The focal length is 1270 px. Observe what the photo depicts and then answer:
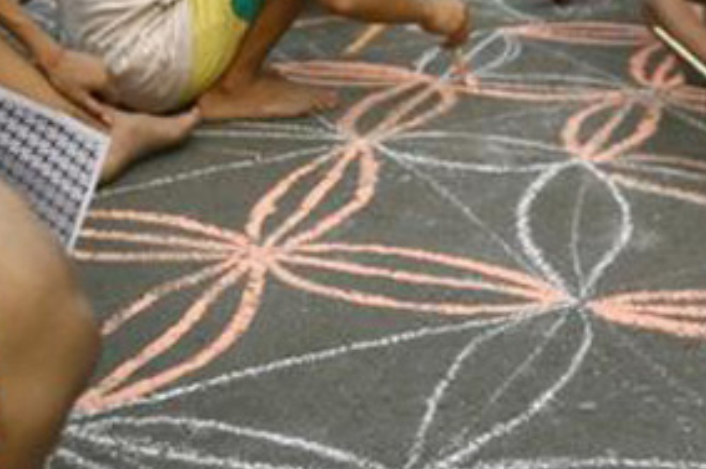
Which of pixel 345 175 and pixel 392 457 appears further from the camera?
pixel 345 175

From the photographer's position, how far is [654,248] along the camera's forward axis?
2.16 meters

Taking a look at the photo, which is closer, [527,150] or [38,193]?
[38,193]

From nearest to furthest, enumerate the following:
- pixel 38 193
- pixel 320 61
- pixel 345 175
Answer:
pixel 38 193 → pixel 345 175 → pixel 320 61

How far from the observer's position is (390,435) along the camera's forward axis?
66.6 inches

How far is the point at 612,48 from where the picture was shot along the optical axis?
10.7 feet

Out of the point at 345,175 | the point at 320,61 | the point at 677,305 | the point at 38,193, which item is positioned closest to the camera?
the point at 38,193

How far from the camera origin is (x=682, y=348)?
1843 millimetres

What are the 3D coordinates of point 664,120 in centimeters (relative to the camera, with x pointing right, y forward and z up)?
(68, 274, 25)

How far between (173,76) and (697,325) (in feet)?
4.46

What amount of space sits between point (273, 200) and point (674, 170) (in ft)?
2.60

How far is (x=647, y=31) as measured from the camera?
11.1 ft

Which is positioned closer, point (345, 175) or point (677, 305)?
point (677, 305)

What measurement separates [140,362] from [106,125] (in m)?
0.82

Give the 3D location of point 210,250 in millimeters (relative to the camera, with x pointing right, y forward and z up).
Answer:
(-249, 2274, -28)

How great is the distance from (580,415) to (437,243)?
603 millimetres

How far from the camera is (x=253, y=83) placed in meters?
2.96

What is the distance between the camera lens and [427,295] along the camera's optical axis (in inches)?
80.9

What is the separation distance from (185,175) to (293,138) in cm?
28

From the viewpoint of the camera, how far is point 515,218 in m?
2.32

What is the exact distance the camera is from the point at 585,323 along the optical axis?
1935 mm

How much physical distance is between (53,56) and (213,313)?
843mm

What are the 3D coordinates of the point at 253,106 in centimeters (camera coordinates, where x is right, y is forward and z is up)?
(-22, 288, 29)
